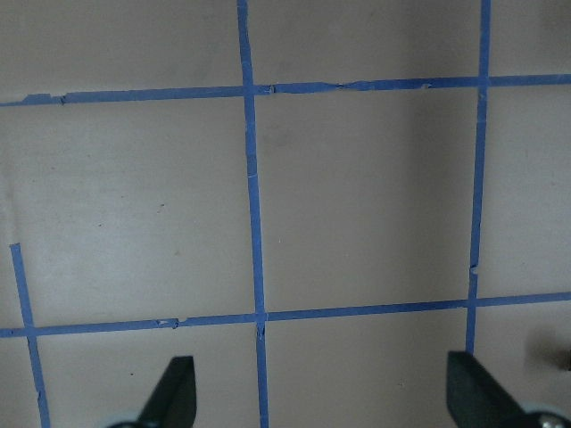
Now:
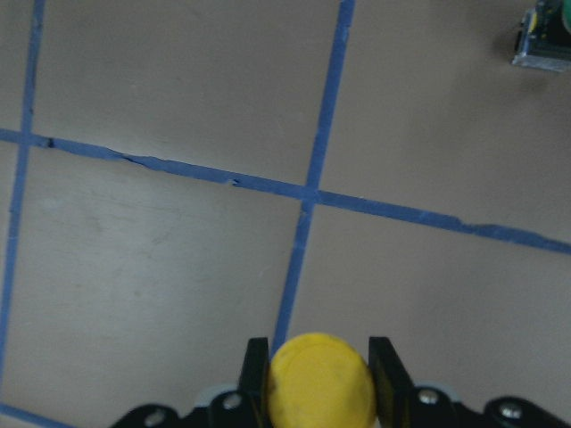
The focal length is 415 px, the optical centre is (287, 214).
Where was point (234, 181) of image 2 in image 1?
[428, 84]
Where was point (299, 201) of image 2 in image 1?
[476, 88]
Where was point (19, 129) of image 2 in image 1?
[241, 84]
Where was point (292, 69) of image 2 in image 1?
out of view
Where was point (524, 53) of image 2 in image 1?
out of view
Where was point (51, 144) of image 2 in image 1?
[273, 90]
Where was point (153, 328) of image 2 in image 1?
[382, 213]
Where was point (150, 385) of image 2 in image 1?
[387, 257]
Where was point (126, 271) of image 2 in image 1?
[354, 176]
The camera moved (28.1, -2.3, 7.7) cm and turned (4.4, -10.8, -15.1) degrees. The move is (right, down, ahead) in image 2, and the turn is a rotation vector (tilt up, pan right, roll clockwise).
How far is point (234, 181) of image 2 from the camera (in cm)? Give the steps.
Same point in image 1: (428, 84)
Lens distortion: small
Corrected for the turn = (428, 84) rotated by (-4.4, 10.8, 15.1) degrees = (546, 162)
Parallax in x = 546 - 234 = 312 px
Pixels from centre = 546 - 287 = 259 px
Depth = (focal length * move right - pixels from centre * move ahead) / parallax = (415 * 28.1 - 259 * 7.7) / 312 = (11661.5 - 1994.3) / 312 = 9667.2 / 312 = 31.0 cm
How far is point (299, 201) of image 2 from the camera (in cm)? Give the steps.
Same point in image 1: (476, 88)
Lens distortion: small
Corrected for the turn = (476, 88) rotated by (-4.4, 10.8, 15.1) degrees = (602, 178)
Parallax in x = 602 - 299 = 303 px
Pixels from centre = 602 - 287 = 315 px
Depth = (focal length * move right - pixels from centre * move ahead) / parallax = (415 * 28.1 - 315 * 7.7) / 303 = (11661.5 - 2425.5) / 303 = 9236 / 303 = 30.5 cm
